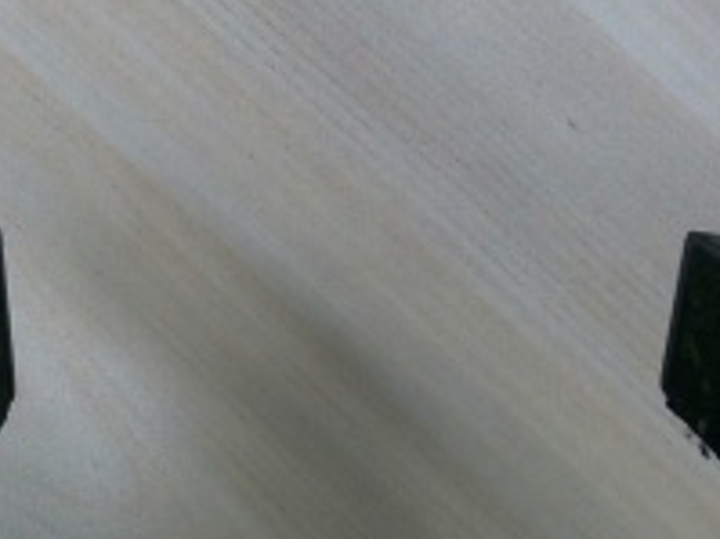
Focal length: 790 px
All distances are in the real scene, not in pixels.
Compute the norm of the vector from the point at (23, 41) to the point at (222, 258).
5.6 centimeters
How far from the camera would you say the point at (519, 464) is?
16.0 centimeters
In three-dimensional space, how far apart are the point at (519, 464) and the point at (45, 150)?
11.0 centimeters
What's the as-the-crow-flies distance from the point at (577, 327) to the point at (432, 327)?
2.9 centimeters
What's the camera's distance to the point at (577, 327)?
16.0 centimeters
